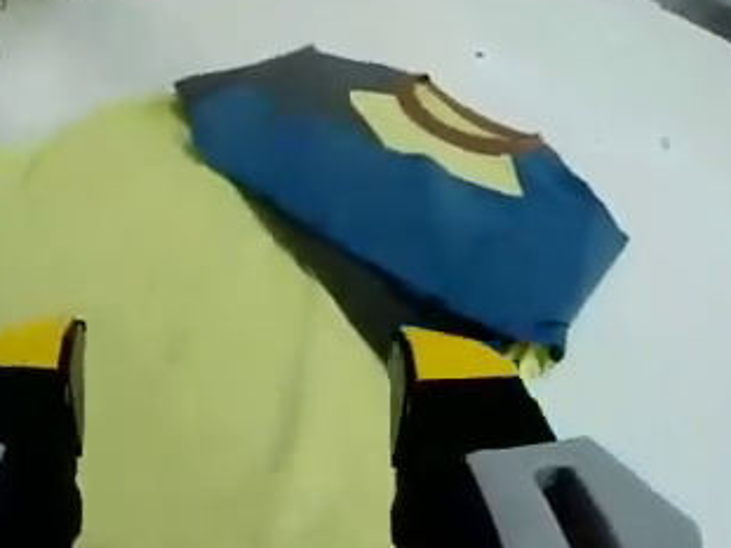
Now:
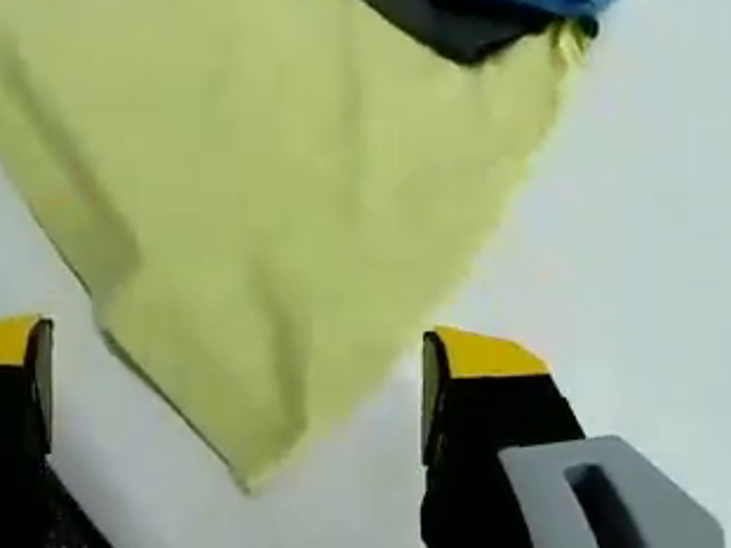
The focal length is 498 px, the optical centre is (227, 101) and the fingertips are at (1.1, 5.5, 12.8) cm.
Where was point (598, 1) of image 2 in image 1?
[573, 312]
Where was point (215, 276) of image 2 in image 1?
out of view
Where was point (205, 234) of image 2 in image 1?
[122, 540]
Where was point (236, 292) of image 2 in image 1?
out of view
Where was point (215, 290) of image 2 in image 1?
out of view
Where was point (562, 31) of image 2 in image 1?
[525, 355]
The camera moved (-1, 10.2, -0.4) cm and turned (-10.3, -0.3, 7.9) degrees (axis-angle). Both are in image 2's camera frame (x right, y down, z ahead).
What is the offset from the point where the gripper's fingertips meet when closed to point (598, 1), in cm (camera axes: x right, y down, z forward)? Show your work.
Same point in image 1: (573, 312)
Lens distortion: too large to triangulate
Estimated depth ≈ 23.5 cm
Right of the camera ≈ 22.3 cm
Down from the camera ≈ -6.0 cm
From the fingertips = (right, down, depth) - fingertips = (22.3, -6.0, 23.5) - (1.1, 5.5, 12.8) = (21.2, -11.5, 10.7) cm
Would the fingertips close on that exact spot? no
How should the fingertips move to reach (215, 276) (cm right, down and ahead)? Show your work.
Same point in image 1: out of view, so can't triangulate
Estimated depth ≈ 15.1 cm
Right of the camera ≈ -0.4 cm
Down from the camera ≈ 5.6 cm
From the fingertips = (right, down, depth) - fingertips = (-0.4, 5.6, 15.1) - (1.1, 5.5, 12.8) = (-1.5, 0.1, 2.3) cm
Would the fingertips close on that exact spot? no
